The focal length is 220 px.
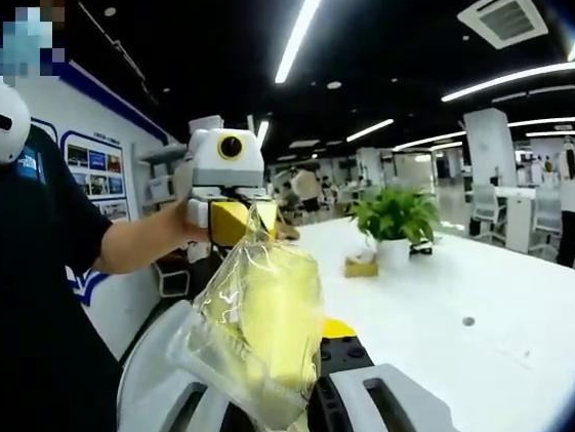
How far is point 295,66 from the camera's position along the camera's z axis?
2532 millimetres

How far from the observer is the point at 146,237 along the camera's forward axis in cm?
28.0

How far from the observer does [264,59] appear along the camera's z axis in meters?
2.272

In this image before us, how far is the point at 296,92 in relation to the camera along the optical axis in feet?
10.818

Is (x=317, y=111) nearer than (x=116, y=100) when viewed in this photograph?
No

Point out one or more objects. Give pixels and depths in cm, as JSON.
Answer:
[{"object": "potted plant", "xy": [397, 217], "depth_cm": 69.8}]

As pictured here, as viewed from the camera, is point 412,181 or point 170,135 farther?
point 412,181

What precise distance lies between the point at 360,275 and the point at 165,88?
336.4 centimetres

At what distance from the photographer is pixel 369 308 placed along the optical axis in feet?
1.832

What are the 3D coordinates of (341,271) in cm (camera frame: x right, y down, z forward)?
(22.5, 22.7, 85.7)

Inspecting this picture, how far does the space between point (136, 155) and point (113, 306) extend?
6.064ft

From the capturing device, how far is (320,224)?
6.299ft

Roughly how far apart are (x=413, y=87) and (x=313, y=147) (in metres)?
3.072

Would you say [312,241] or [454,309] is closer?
[454,309]

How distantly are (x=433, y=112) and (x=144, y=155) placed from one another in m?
5.601

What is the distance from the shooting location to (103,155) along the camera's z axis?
150.6cm

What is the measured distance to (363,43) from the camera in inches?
78.47

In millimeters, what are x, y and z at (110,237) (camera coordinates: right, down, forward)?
(-311, 35, 286)
